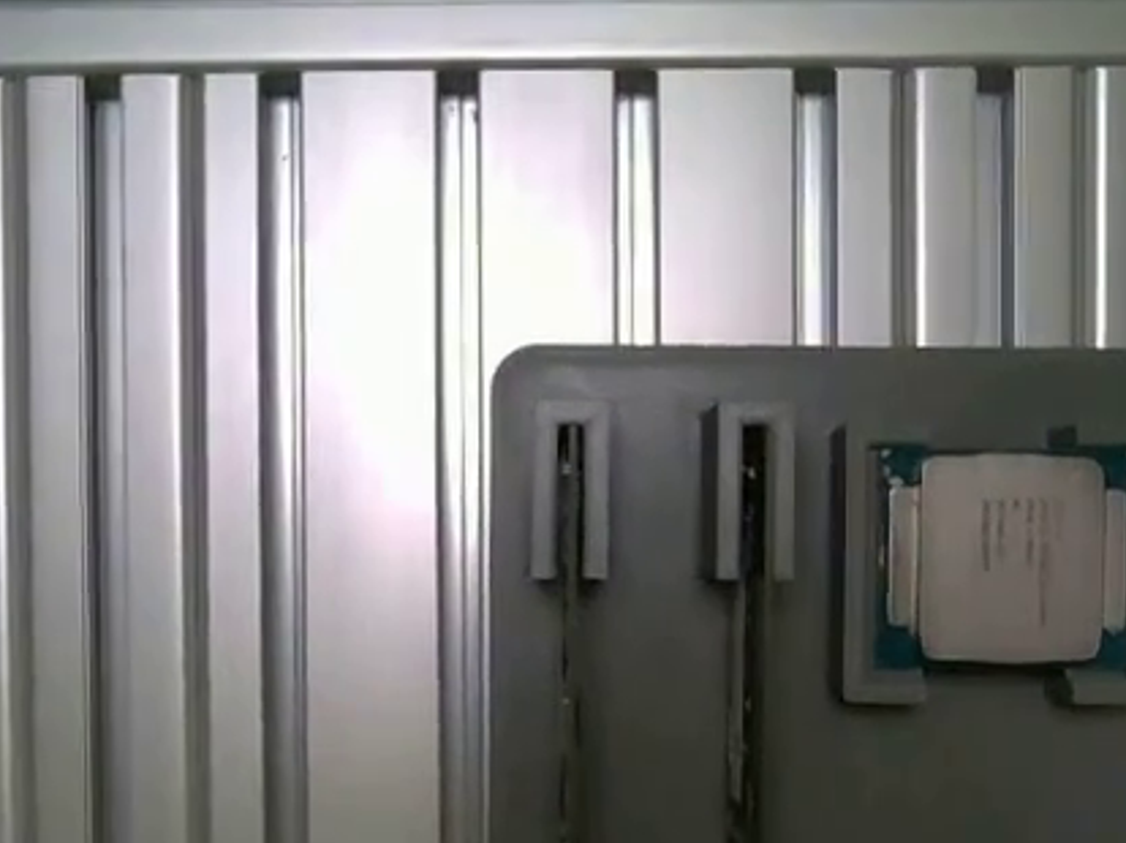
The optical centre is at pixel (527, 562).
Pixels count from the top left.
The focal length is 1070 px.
camera frame is x forward, y left, z up. where is the square silver processor chip, in cm?
=> [21.6, -9.9, 0.0]
